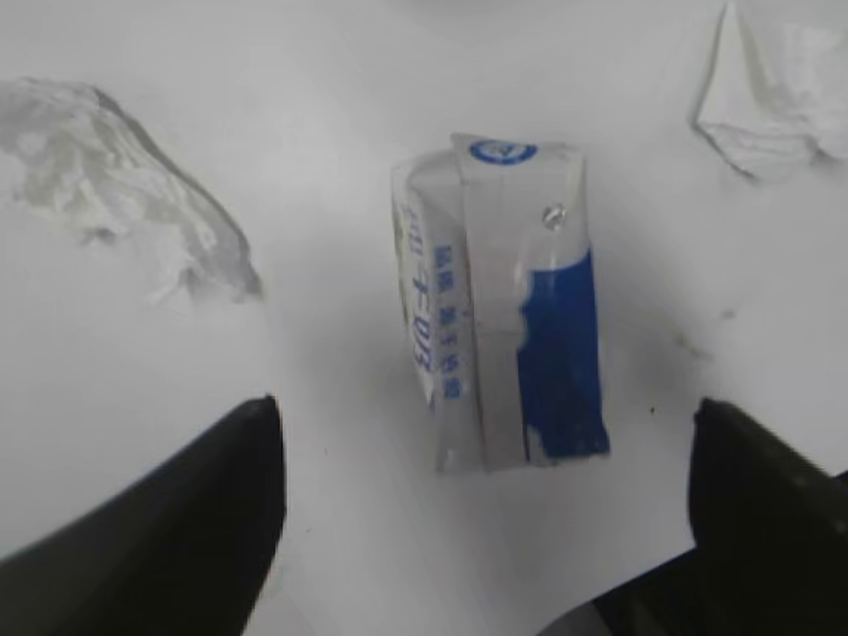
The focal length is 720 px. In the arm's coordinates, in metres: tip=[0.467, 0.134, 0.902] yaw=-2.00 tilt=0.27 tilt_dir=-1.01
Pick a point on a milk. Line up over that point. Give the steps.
Milk: pixel (502, 318)
Where the gripper would land: (463, 394)
Gap right in the image ≈ 0.009 m
Gap up in the image ≈ 0.016 m
Image right, in the arm's axes = (cos(yaw), sin(yaw)) = (cos(-2.00), sin(-2.00)) = (-0.416, -0.909)
Image up, in the arm's axes = (-sin(yaw), cos(yaw)) = (0.909, -0.416)
Move = gap right * image right + gap up * image up = 0.009 * (-0.416, -0.909) + 0.016 * (0.909, -0.416) = (0.011, -0.015) m
Target = tip + move = (0.467, 0.134) + (0.011, -0.015) = (0.478, 0.119) m
Distance to move = sqrt(0.011^2 + (-0.015)^2) = 0.019 m
Lined up already (within 0.02 m)? 0.019 < 0.02, so yes
